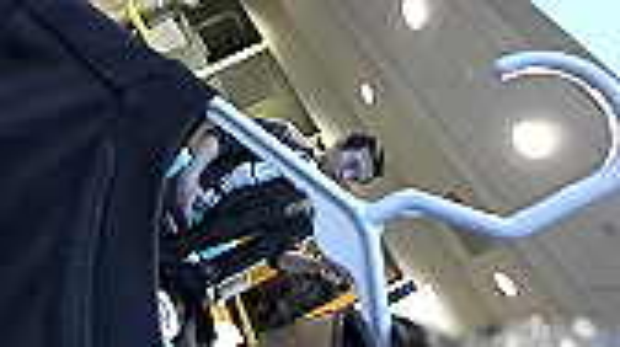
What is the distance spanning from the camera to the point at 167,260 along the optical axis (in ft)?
3.253

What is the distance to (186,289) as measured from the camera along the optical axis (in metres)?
1.025

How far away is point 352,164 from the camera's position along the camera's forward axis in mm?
1203

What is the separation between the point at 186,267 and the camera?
1.032 meters

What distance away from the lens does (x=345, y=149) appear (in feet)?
3.990

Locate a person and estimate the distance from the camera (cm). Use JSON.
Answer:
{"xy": [260, 212], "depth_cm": 103.4}

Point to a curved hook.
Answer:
(559,64)

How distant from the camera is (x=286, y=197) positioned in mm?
1038

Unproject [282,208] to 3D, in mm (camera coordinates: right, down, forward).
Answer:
(-73, 81, 1042)

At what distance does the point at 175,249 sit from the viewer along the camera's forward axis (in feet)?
3.302

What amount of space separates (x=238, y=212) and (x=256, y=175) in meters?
0.139

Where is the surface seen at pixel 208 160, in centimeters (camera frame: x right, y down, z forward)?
(-32.5, -7.4, 110.7)

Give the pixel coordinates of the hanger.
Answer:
(370, 215)

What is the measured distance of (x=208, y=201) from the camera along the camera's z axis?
3.302 feet
